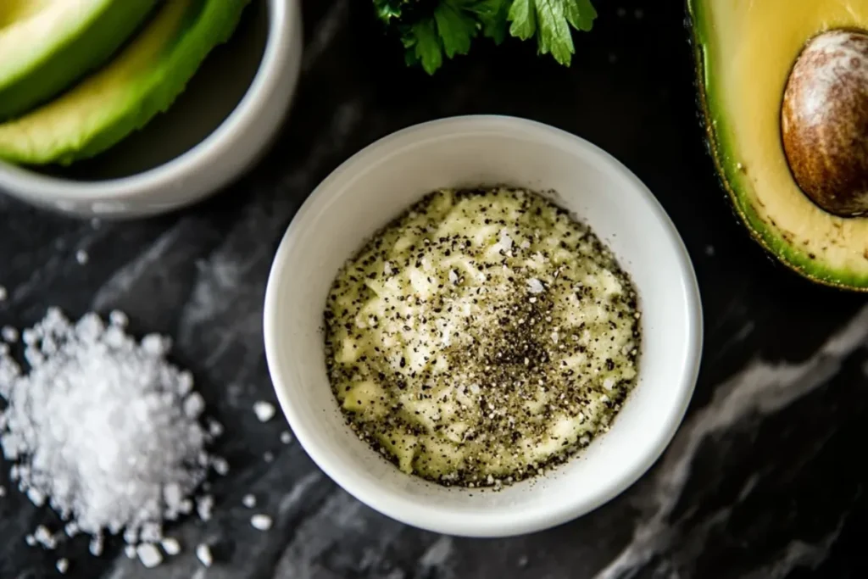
Planning a pinch grasp: is the bowl rim seen at (506, 514) narrower than the 0.04 m finger gap? (yes/no)
No.
Any idea how wide the white ramekin seen at (482, 165) is? Answer in a sentence.
The estimated width of the white ramekin seen at (482, 165) is 0.090 m.
How far into the scene is the white ramekin seen at (482, 165), counting from the camera? Answer in a sentence.
From where the picture was taken, the white ramekin seen at (482, 165) is about 0.300 m away.
